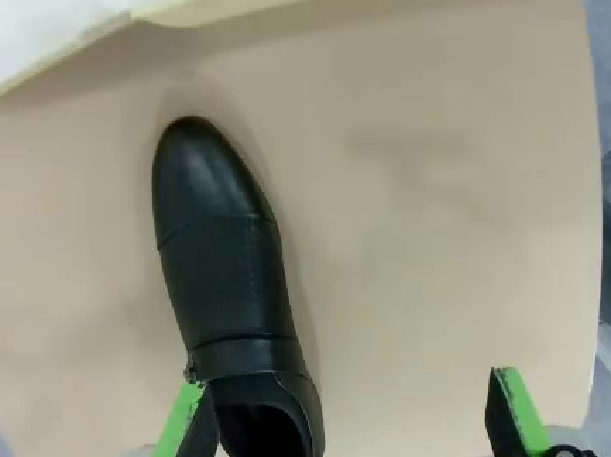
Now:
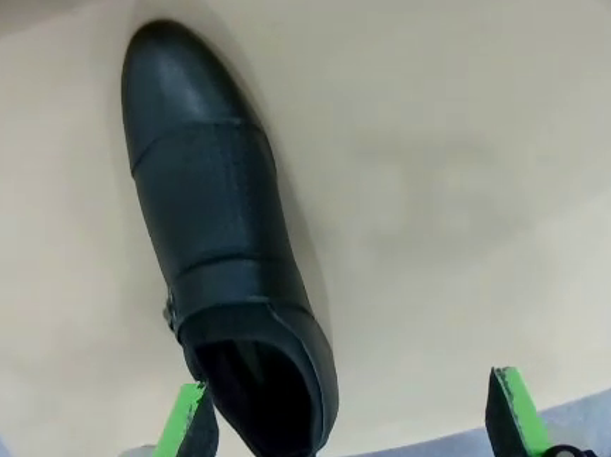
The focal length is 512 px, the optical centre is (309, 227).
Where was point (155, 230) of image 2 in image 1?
[179, 301]
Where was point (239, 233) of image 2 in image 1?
[252, 316]
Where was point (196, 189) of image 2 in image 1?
[218, 274]
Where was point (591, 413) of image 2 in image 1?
hidden
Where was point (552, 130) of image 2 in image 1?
[523, 224]
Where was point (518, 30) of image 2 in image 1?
[502, 138]
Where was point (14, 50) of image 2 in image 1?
[47, 119]
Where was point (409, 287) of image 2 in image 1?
[390, 349]
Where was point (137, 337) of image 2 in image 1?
[150, 377]
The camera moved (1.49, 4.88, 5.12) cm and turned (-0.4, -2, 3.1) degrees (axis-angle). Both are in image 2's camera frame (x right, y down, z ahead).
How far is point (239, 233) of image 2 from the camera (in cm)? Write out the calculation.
Same point in image 1: (252, 316)
Lens distortion: small
Without the rotation = (252, 316) rotated by (0.4, 2, -3.1) degrees = (275, 315)
Shift in y = 315 - 233 = 82 px
Pixels from centre = 315 - 227 = 88 px
Depth = (focal length * move down - pixels from centre * move ahead) / shift = (512 * 4.88 - 88 * 5.12) / 82 = (2498.56 - 450.56) / 82 = 2048 / 82 = 25.0 cm
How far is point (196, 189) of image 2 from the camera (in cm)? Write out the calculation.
Same point in image 1: (218, 274)
Lens distortion: small
Without the rotation = (218, 274) rotated by (0.4, 2, -3.1) degrees = (239, 274)
Shift in y = 274 - 189 = 85 px
Pixels from centre = 274 - 227 = 47 px
Depth = (focal length * move down - pixels from centre * move ahead) / shift = (512 * 4.88 - 47 * 5.12) / 85 = (2498.56 - 240.64) / 85 = 2257.92 / 85 = 26.6 cm
